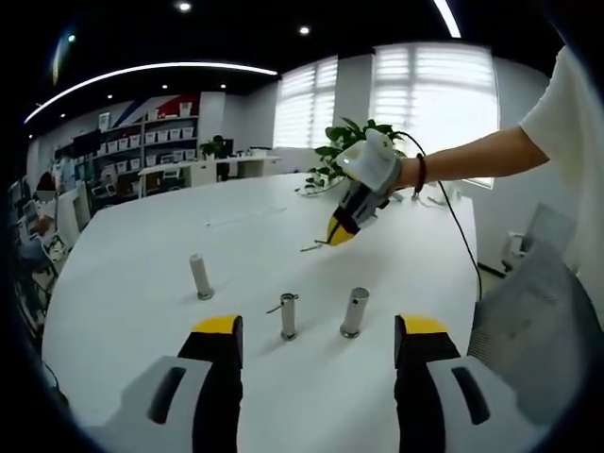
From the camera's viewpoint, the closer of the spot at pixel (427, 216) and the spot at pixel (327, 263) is the spot at pixel (327, 263).
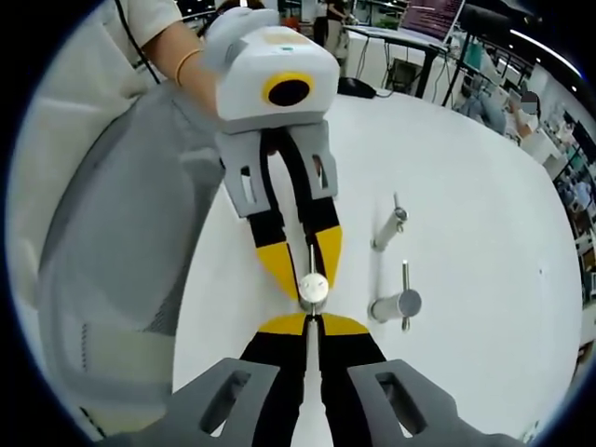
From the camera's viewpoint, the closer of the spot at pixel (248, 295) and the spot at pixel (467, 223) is the spot at pixel (248, 295).
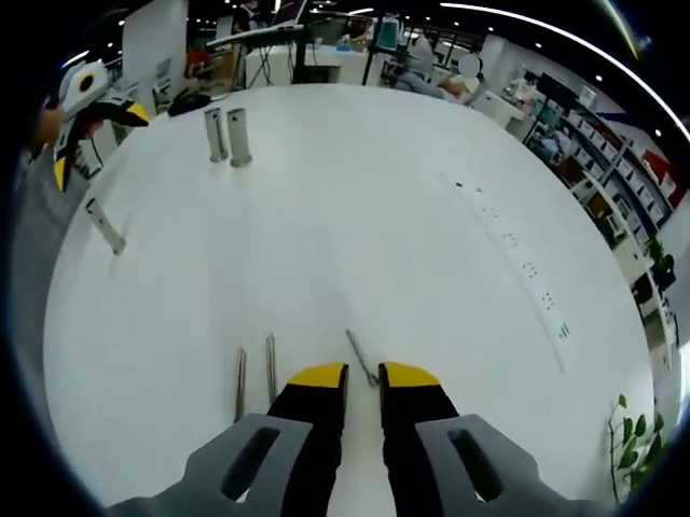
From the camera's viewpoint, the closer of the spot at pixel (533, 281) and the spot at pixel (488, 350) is the spot at pixel (488, 350).
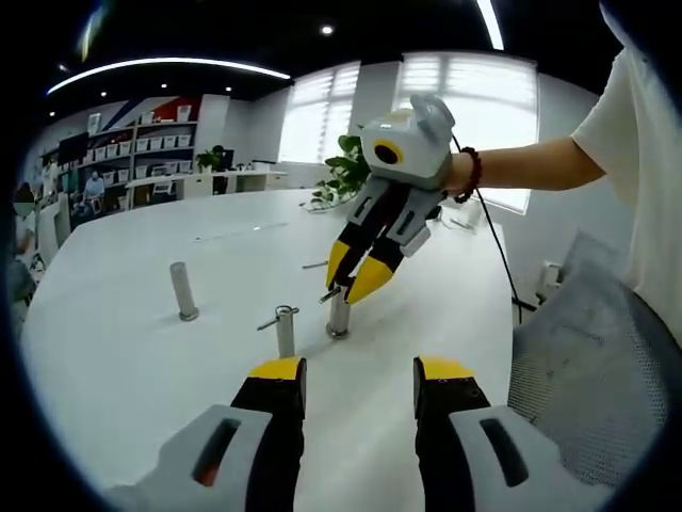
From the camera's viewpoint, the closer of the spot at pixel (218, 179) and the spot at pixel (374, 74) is the spot at pixel (374, 74).
